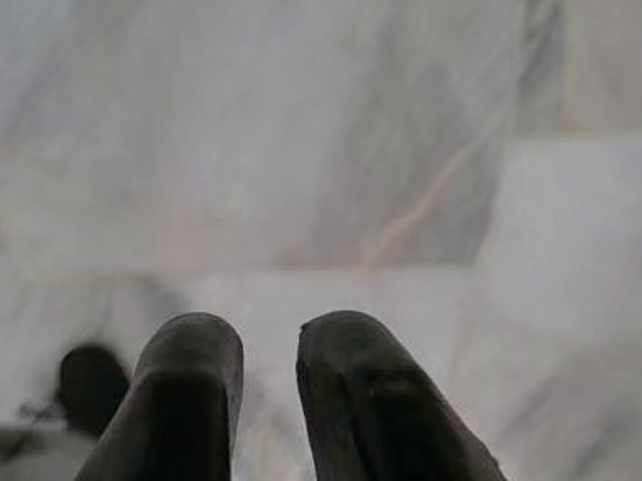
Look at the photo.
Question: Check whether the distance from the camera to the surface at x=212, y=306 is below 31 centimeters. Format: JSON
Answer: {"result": false}

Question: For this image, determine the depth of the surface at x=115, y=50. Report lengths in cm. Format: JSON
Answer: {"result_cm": 62.7}

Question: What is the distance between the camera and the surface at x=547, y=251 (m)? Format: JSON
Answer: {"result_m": 0.693}

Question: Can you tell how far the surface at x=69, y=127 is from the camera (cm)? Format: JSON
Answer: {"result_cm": 61.8}

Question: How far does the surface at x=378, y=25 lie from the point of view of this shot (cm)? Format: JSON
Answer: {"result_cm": 66.9}

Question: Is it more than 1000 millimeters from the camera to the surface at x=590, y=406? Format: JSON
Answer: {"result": false}

